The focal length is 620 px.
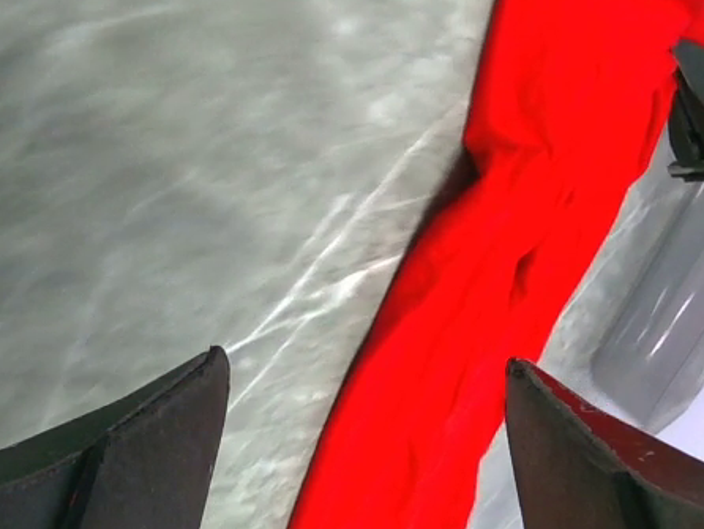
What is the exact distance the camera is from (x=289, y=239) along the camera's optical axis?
0.23m

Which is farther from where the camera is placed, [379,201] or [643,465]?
[379,201]

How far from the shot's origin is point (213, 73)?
0.582 feet

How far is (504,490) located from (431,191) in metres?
0.50

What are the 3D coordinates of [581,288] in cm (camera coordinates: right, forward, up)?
(19.6, 51.4, -2.0)

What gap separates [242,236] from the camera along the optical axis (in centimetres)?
21.4

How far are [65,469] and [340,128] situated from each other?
0.539 feet

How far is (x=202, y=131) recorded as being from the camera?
0.18 metres

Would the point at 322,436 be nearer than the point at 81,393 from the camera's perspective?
No

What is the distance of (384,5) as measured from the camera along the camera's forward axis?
21.0cm

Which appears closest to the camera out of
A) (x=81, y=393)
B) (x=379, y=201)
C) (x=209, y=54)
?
(x=209, y=54)

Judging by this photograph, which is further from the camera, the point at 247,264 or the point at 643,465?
the point at 247,264

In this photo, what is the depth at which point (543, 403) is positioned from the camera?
11.1 cm

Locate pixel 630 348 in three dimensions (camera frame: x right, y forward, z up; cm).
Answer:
(29.7, 63.6, -8.9)

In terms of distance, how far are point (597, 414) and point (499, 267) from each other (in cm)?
22.5

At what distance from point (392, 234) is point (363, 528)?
0.21 m

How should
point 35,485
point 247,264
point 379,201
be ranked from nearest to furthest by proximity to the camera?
1. point 35,485
2. point 247,264
3. point 379,201

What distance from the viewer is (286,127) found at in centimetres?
20.5

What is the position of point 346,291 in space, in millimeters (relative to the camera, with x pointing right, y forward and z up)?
(-2, 272, -12)

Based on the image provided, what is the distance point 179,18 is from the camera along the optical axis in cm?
16.3

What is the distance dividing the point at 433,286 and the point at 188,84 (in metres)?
0.16

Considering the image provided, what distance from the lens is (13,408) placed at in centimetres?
18.2

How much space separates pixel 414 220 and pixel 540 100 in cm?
7.7
